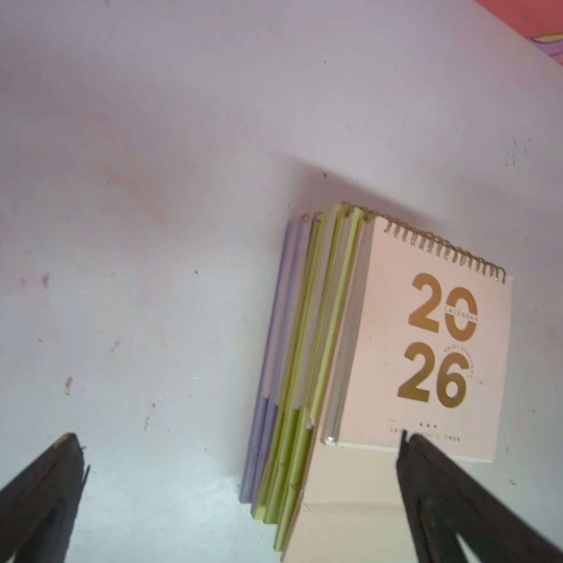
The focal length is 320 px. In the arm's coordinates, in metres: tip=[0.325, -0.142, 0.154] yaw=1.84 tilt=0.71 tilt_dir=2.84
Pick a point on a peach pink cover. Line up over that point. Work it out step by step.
Peach pink cover: pixel (434, 345)
Spot straight below the gripper: (149, 370)
Offset right in the picture: about 0.178 m
Offset up in the picture: about 0.015 m
Picture right, in the arm's axes = (cos(yaw), sin(yaw)) = (cos(1.84), sin(1.84)) = (-0.266, 0.964)
Picture up, in the arm's axes = (-sin(yaw), cos(yaw)) = (-0.964, -0.266)
Move = offset right * picture right + offset up * picture up = 0.178 * (-0.266, 0.964) + 0.015 * (-0.964, -0.266) = (-0.062, 0.168) m
Target = tip + move = (0.325, -0.142) + (-0.062, 0.168) = (0.263, 0.026) m
Distance to move = sqrt((-0.062)^2 + 0.168^2) = 0.179 m
Lined up already (within 0.02 m)? 0.179 >= 0.02, so no
